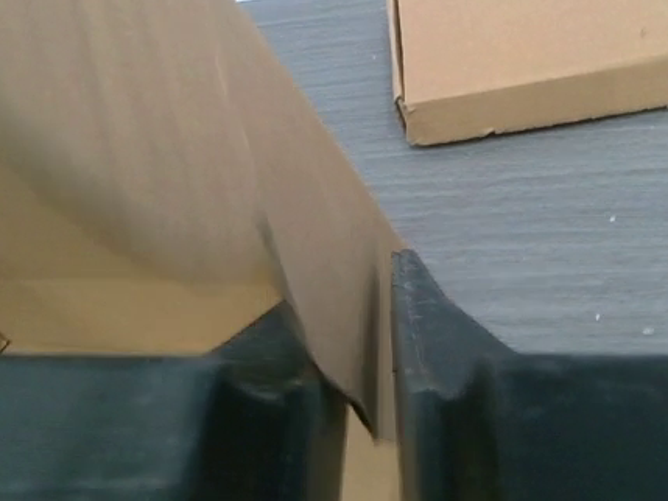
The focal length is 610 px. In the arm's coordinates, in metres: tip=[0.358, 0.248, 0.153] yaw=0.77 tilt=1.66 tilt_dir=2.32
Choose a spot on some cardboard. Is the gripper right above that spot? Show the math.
Cardboard: at (631, 27)
Going straight down, the gripper lands at: (455, 471)
Offset right in the picture: about 0.128 m
Offset up in the picture: about 0.227 m
Picture right, in the arm's axes = (cos(yaw), sin(yaw)) = (cos(0.77), sin(0.77)) = (0.718, 0.696)
Picture up, in the arm's axes = (-sin(yaw), cos(yaw)) = (-0.696, 0.718)
Move = offset right * picture right + offset up * picture up = 0.128 * (0.718, 0.696) + 0.227 * (-0.696, 0.718) = (-0.066, 0.252) m
Target = tip + move = (0.358, 0.248) + (-0.066, 0.252) = (0.292, 0.500) m
Distance to move = sqrt((-0.066)^2 + 0.252^2) = 0.260 m
Lined up (within 0.02 m)? 0.260 >= 0.02, so no
